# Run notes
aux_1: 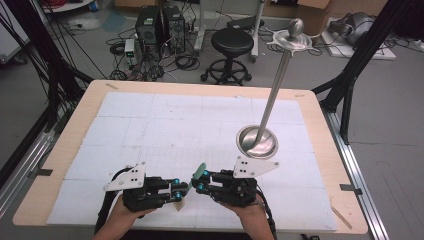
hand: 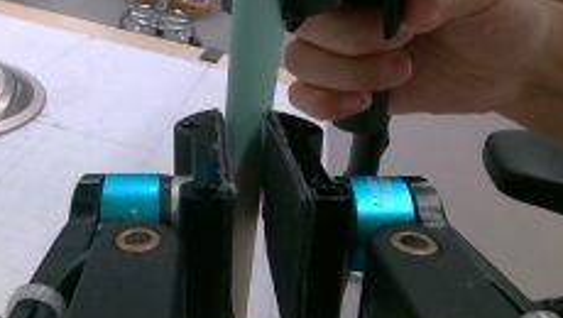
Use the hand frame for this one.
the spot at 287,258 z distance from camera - 9 cm.
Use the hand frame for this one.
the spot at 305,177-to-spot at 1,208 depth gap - 18 cm.
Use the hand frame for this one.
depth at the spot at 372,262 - 7 cm.
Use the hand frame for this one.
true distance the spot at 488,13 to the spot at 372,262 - 17 cm.
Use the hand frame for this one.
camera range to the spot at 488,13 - 21 cm.
